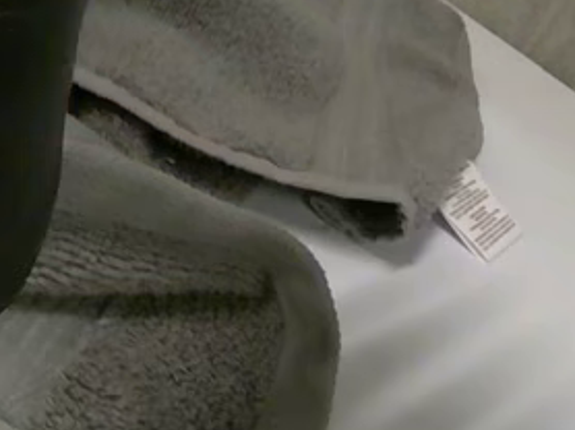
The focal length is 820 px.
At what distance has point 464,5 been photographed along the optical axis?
2.327ft

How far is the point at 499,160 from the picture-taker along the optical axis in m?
0.475

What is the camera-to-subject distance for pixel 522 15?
676 millimetres

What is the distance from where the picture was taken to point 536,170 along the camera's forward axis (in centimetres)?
48.5
